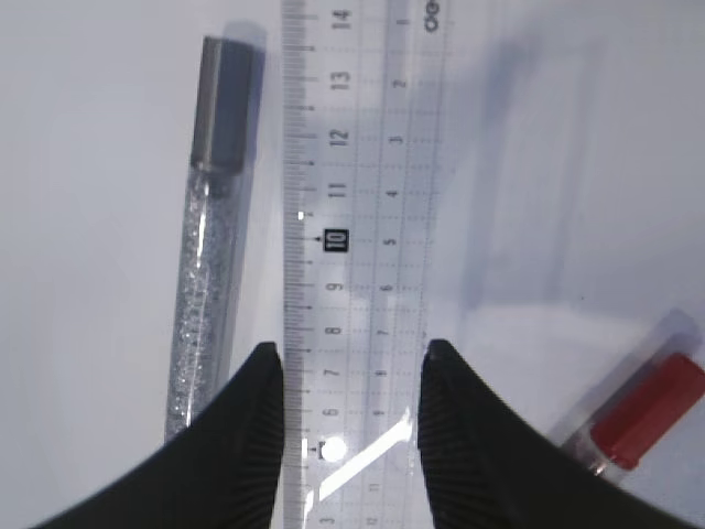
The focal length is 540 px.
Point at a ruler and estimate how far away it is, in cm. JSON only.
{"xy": [364, 63], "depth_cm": 9.4}
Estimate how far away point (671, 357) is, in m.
0.140
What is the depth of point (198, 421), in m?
0.085
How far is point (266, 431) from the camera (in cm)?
9.3
